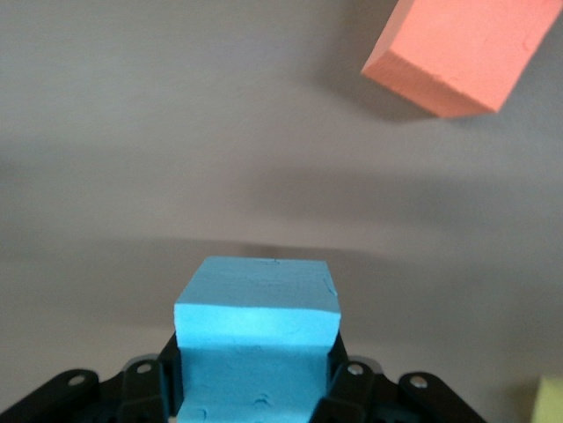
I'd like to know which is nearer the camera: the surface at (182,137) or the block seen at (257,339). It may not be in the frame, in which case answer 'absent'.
The block seen at (257,339)
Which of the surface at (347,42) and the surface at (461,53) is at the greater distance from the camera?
The surface at (347,42)
